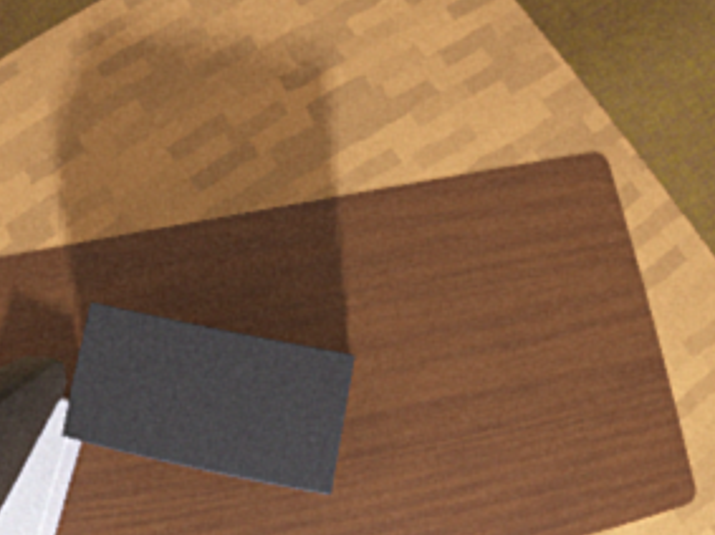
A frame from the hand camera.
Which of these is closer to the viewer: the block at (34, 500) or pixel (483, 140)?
the block at (34, 500)
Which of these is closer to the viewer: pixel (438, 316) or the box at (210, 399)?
the box at (210, 399)
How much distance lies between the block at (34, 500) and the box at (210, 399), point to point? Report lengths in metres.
0.135 metres
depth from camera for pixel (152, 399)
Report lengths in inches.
15.7 inches
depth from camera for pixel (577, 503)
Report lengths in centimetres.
47.0 centimetres
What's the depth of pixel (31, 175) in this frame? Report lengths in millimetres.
509 millimetres
